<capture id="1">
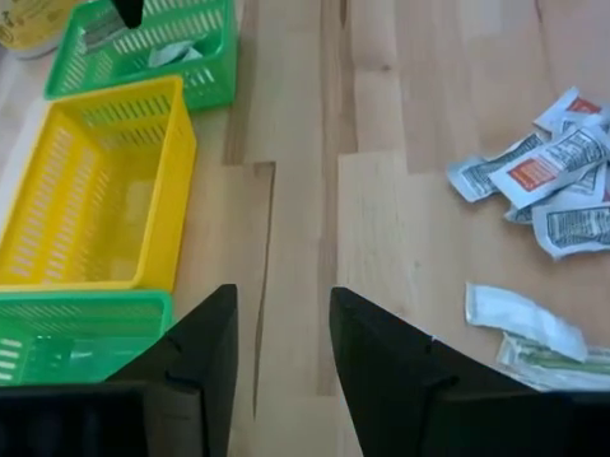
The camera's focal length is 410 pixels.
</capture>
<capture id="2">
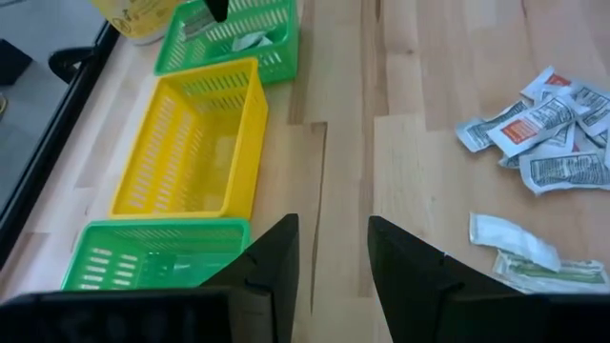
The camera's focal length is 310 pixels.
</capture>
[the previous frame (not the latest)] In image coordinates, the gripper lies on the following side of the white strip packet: left.
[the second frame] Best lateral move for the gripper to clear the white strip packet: left.
